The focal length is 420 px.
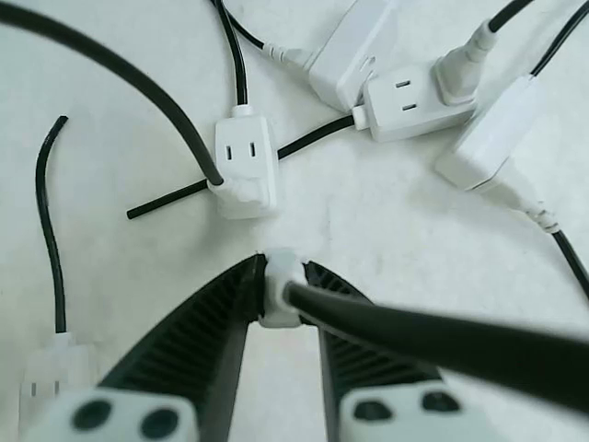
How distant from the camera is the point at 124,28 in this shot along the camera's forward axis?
10.14 inches

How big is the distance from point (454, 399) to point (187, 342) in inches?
2.24

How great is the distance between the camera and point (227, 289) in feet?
0.385

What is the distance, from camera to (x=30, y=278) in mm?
241

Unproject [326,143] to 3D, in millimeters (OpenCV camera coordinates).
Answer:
(20, -38, 222)

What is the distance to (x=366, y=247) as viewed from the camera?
0.210 meters

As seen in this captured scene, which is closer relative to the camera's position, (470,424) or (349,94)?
(470,424)

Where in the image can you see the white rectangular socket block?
(246, 166)

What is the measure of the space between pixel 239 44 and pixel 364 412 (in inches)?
8.56

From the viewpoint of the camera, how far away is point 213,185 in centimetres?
16.5

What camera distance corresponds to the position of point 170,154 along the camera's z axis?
0.775 feet

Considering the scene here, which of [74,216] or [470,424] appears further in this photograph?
[74,216]

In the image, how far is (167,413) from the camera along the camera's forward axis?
74mm

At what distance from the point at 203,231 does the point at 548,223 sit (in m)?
0.166

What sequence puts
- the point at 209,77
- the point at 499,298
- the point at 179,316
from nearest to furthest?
the point at 179,316 → the point at 499,298 → the point at 209,77

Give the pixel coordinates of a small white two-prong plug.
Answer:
(278,298)

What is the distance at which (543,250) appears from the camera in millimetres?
196

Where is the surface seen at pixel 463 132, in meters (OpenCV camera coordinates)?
(0.079, -0.038, 0.191)

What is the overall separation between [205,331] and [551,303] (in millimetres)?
168
